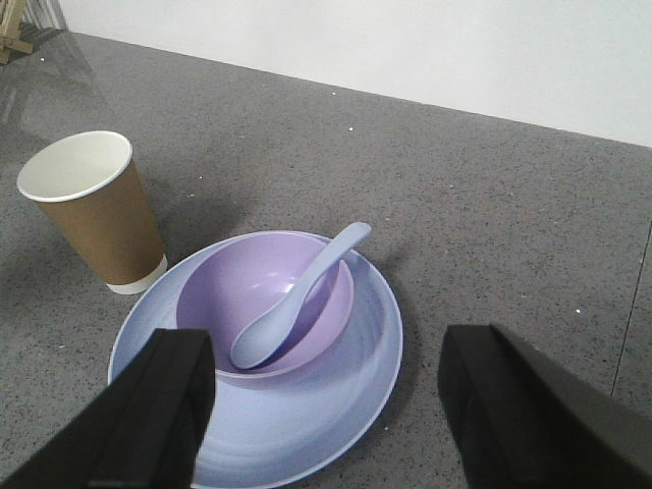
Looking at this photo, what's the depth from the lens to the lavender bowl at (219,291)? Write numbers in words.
forty-two centimetres
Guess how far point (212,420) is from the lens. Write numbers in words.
thirty-seven centimetres
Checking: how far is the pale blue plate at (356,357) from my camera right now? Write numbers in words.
thirty-nine centimetres
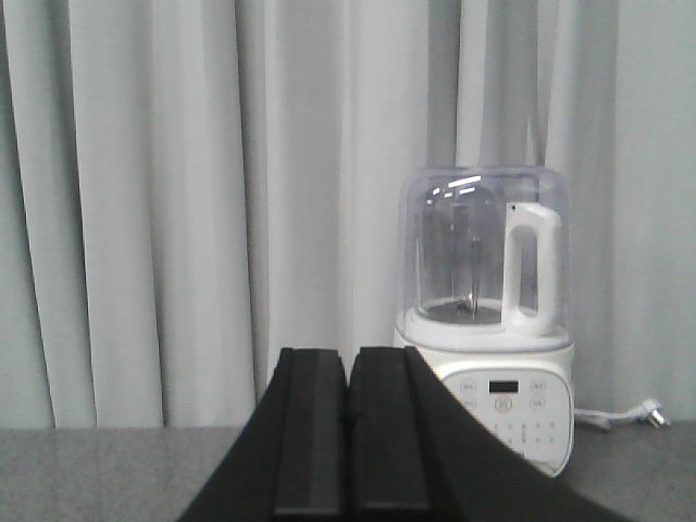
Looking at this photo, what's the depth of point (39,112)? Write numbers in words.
seventy-one centimetres
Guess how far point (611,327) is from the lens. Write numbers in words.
seventy-eight centimetres
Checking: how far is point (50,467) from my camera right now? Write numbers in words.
sixty-seven centimetres
